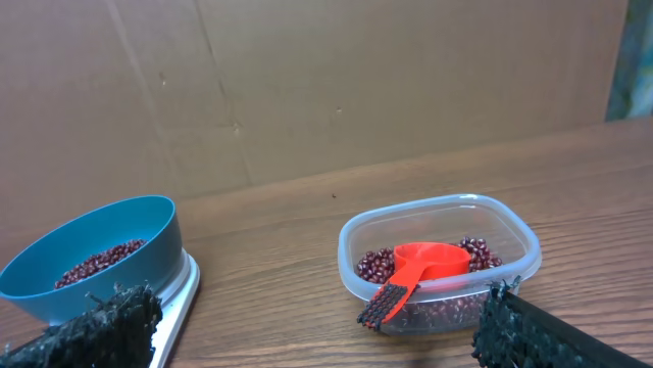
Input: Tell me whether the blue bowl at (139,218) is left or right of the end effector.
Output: left
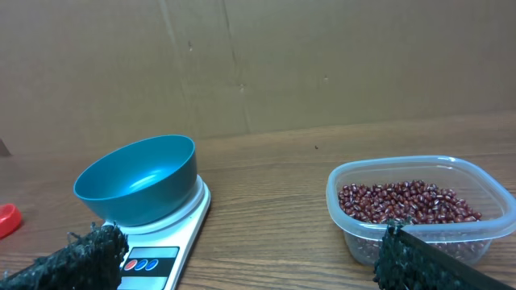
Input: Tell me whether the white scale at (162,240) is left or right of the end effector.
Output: left
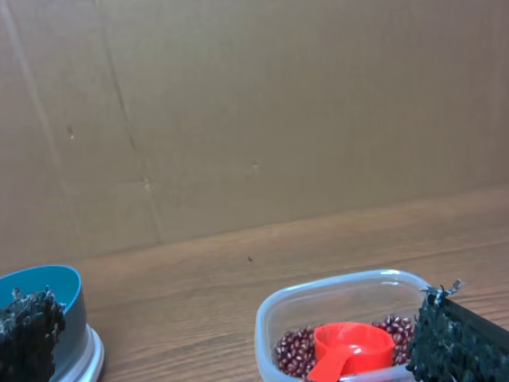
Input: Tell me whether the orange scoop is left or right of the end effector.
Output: right
